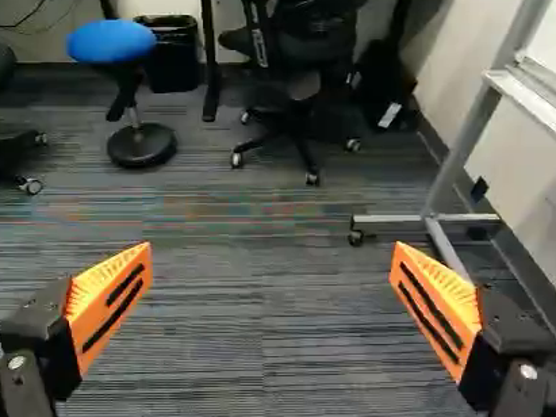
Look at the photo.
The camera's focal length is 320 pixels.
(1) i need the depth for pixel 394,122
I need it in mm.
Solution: Roughly 1825 millimetres
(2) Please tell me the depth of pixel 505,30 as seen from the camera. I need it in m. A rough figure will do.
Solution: Roughly 1.18 metres
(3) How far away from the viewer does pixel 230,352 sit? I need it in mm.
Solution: Roughly 969 millimetres
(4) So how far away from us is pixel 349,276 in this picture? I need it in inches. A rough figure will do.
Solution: Roughly 46 inches
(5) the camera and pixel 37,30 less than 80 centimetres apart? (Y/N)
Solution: N
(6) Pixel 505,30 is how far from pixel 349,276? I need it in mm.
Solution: Roughly 1084 millimetres
